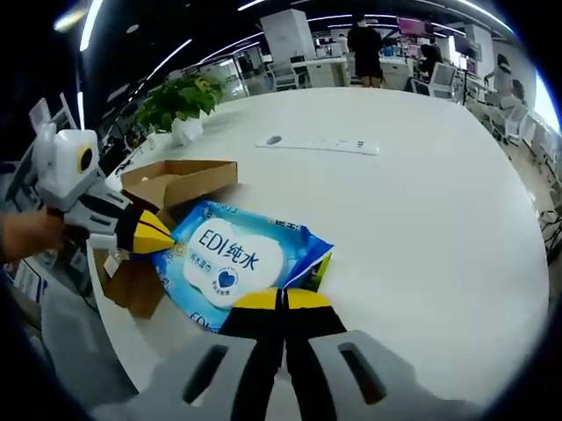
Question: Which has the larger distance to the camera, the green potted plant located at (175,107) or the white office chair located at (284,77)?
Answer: white office chair

